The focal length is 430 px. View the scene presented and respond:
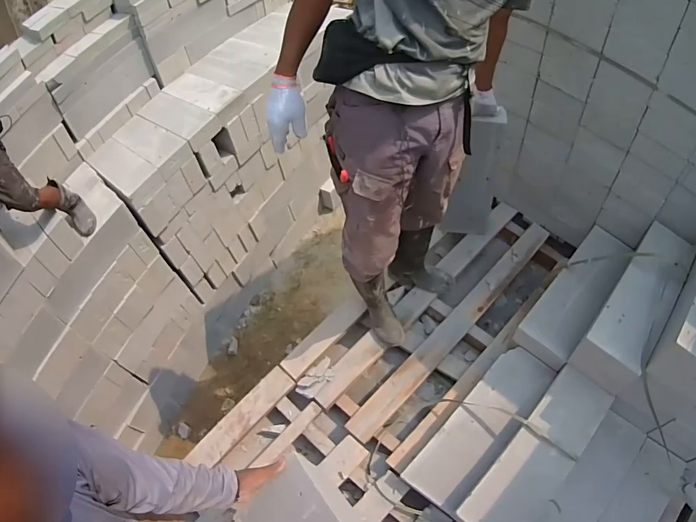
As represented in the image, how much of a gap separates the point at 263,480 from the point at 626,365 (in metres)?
0.99

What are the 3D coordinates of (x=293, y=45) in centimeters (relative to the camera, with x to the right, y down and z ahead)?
(-14.6, -47.7, 87.7)

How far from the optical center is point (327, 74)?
0.85 metres

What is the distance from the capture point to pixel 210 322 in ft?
9.35

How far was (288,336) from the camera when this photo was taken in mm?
2889

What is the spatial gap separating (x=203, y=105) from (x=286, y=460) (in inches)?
76.65

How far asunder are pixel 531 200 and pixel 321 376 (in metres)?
1.16

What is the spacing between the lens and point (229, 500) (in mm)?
691

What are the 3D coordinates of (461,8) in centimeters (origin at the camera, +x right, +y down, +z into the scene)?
(20.3, -52.6, 75.7)

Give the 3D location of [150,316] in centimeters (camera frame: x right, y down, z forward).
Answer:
(-118.2, 30.7, 233.2)

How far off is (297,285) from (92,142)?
1.80 m

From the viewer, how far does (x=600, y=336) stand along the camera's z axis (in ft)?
3.45

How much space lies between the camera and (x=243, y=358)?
2.92m

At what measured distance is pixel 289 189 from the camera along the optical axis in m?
3.00

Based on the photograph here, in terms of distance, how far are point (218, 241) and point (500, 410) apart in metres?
1.98

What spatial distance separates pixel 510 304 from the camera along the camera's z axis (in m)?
1.69

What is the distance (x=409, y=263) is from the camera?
5.350 ft
